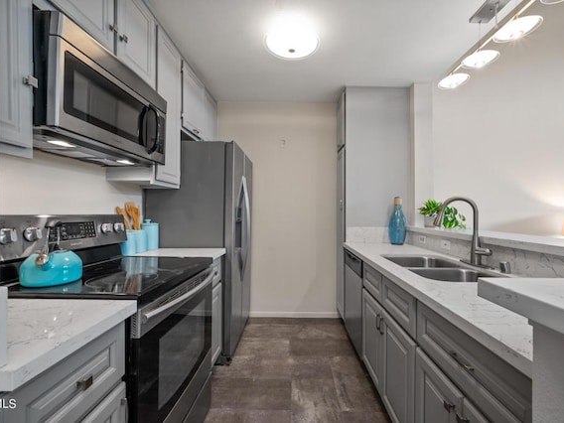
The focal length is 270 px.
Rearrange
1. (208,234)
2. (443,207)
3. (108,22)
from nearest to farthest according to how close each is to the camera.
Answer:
1. (108,22)
2. (443,207)
3. (208,234)

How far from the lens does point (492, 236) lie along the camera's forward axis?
1.53m

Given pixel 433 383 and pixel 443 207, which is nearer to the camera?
pixel 433 383

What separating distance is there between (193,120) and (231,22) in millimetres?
860

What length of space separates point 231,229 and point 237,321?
84 cm

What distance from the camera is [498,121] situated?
2.68 m

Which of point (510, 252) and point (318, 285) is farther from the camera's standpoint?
point (318, 285)

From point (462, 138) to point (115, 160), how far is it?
119 inches

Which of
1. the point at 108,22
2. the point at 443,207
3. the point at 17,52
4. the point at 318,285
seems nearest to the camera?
the point at 17,52

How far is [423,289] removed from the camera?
42.5 inches

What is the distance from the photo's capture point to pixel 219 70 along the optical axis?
2504 millimetres

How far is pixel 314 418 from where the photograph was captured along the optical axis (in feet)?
5.27

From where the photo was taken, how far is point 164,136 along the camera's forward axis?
5.86ft

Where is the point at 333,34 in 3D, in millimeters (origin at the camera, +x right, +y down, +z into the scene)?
(367, -1258, 1931)

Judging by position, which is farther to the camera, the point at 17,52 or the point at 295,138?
the point at 295,138

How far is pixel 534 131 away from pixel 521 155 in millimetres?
261

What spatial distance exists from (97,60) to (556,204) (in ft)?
12.4

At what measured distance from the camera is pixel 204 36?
6.59 ft

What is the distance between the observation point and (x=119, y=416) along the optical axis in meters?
0.89

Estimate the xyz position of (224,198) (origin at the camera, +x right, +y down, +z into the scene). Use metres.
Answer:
(-0.44, -0.11, 2.17)

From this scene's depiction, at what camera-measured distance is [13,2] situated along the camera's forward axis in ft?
2.97

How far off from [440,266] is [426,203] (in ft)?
2.73

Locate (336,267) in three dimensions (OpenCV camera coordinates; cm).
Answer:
(63, 65, 313)
